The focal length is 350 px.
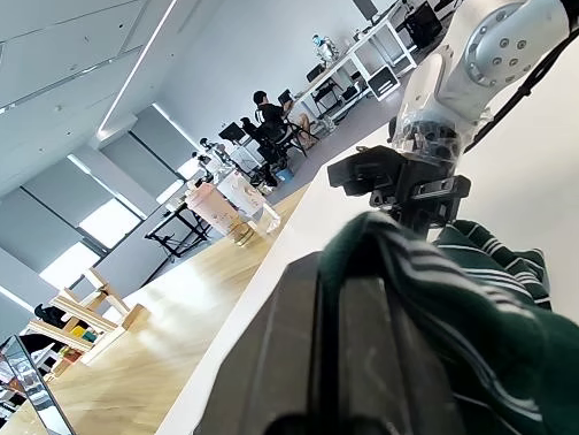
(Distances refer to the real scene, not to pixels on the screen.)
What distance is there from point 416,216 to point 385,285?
0.660 ft

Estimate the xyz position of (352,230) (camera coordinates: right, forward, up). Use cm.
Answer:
(1.5, 8.2, -0.3)

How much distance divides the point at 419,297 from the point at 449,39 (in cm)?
25.2

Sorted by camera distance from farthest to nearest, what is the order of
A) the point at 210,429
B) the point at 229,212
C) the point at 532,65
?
the point at 229,212
the point at 532,65
the point at 210,429

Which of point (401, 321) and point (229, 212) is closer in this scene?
point (401, 321)

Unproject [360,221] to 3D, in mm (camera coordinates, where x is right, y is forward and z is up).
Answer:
(17, 82, -1)

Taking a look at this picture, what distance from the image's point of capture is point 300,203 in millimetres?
797

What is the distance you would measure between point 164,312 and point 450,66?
3.139 ft

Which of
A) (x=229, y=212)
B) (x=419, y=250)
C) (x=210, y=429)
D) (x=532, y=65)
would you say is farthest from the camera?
(x=229, y=212)

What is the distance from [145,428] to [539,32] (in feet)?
2.153

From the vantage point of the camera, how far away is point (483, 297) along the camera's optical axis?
3.01 inches

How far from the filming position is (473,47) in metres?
0.228

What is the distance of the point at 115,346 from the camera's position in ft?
3.605

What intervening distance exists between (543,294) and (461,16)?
205 millimetres

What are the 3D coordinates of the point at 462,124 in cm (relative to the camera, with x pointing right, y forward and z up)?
(13.0, 25.3, 7.0)

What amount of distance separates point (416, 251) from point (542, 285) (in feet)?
0.703

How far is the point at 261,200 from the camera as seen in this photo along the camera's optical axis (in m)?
0.797

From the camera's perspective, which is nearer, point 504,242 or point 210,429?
point 210,429

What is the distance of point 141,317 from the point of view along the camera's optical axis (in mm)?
1144

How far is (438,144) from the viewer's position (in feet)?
0.821

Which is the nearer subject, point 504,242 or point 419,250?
point 419,250

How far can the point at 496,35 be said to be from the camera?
8.61 inches

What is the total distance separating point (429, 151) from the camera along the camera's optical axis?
0.250 m
